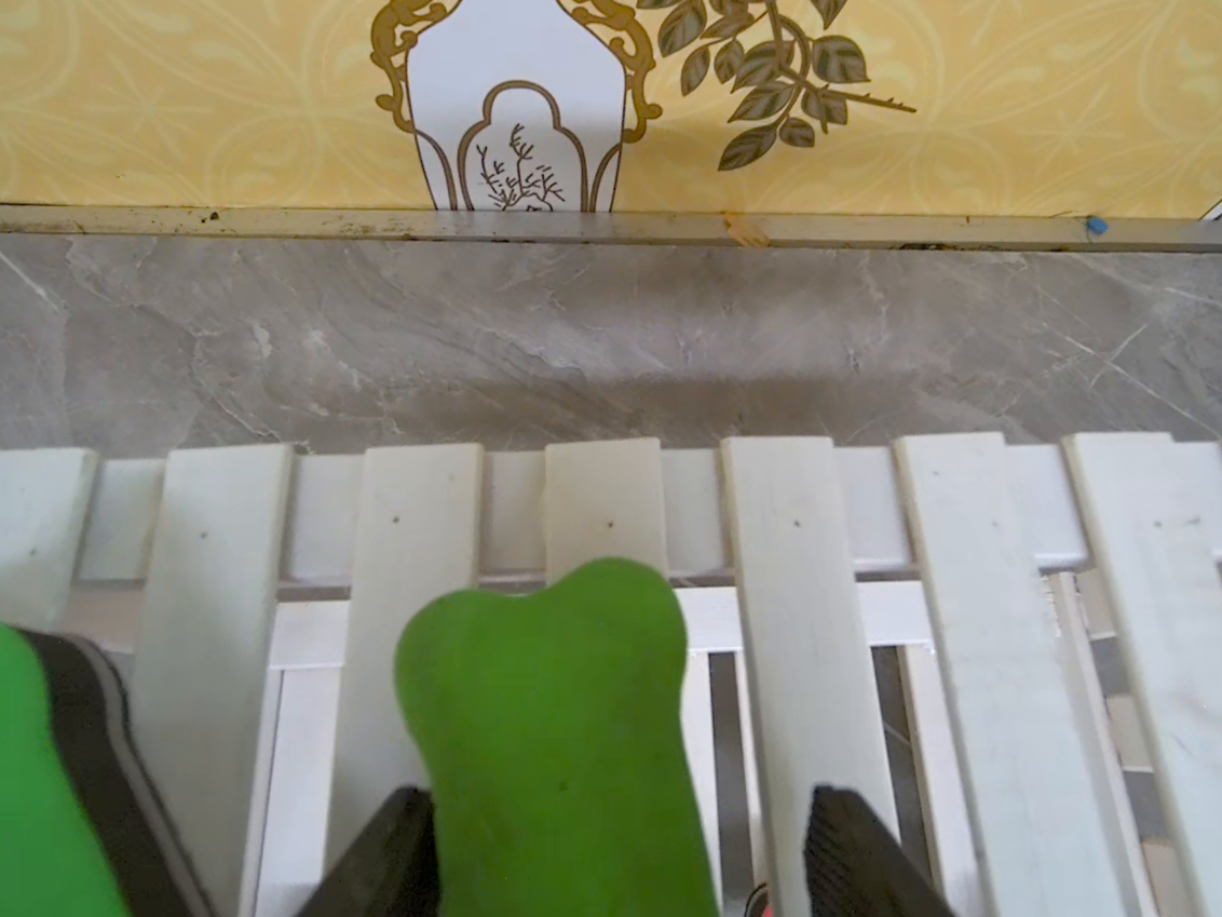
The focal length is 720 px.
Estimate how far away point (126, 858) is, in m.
0.087
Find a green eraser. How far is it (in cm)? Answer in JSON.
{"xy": [539, 685], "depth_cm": 9.1}
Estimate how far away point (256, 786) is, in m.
0.105
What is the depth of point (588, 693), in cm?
9.1
